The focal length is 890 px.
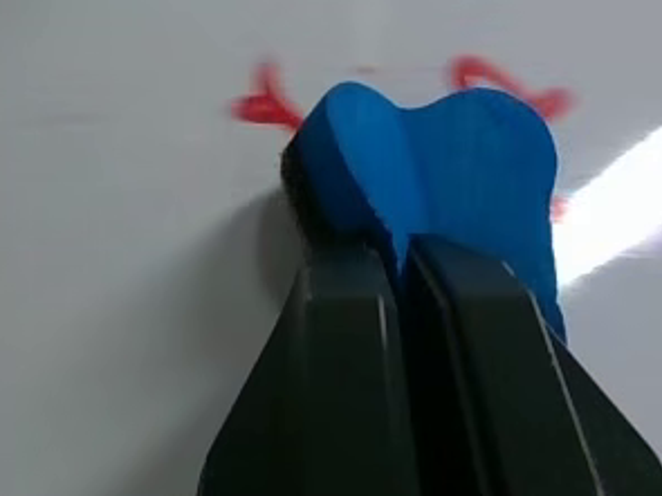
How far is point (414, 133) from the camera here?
0.113m

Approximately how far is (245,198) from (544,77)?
0.049 meters

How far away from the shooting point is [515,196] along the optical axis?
0.112m

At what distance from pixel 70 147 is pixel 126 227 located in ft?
0.048

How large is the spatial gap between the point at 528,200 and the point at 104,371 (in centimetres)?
5.6

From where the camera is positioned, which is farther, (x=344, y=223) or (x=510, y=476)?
(x=344, y=223)

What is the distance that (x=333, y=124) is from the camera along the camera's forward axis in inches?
4.21

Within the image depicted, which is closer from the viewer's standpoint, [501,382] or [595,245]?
[501,382]

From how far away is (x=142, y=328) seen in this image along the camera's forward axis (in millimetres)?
110

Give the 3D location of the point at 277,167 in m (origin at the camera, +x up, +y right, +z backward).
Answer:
(0.011, -0.007, -0.120)

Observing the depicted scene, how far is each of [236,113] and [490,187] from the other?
0.120ft

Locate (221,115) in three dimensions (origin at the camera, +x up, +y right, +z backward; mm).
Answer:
(19, -15, -122)

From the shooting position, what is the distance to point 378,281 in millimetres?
79

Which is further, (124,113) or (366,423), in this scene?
(124,113)

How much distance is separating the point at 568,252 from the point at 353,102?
0.037 meters

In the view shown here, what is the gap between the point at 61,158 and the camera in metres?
0.118

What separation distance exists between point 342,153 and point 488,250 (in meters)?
0.022

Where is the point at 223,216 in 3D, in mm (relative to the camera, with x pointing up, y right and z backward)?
(4, -14, -117)

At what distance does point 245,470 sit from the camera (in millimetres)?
66

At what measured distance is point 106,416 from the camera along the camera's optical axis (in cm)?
10.5

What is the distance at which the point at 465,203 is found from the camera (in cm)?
11.0
